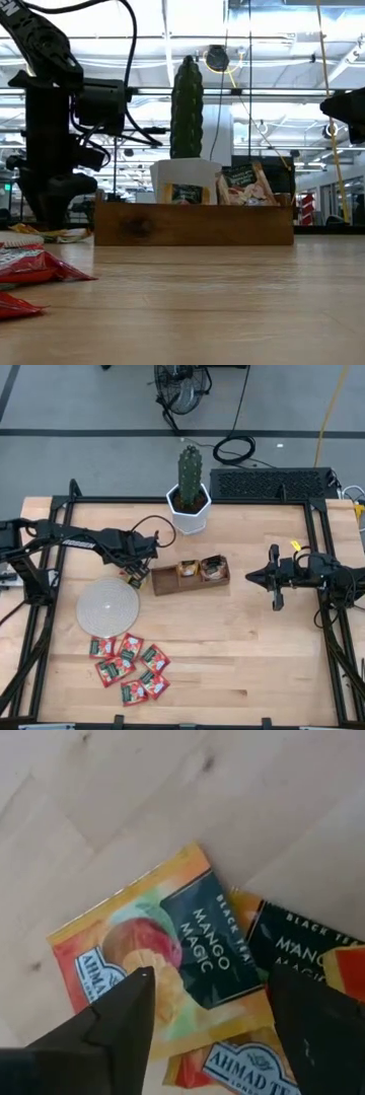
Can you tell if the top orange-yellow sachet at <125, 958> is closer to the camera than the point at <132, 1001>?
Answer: no
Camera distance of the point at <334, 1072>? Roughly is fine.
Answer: about 69 mm
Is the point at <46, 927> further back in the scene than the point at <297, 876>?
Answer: yes
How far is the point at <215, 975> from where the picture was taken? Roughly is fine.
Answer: about 112 mm
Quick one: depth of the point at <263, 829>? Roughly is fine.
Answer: about 112 mm
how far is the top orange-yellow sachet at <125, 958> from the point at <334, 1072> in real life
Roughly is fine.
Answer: about 80 mm
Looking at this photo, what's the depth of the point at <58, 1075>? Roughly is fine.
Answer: about 41 mm
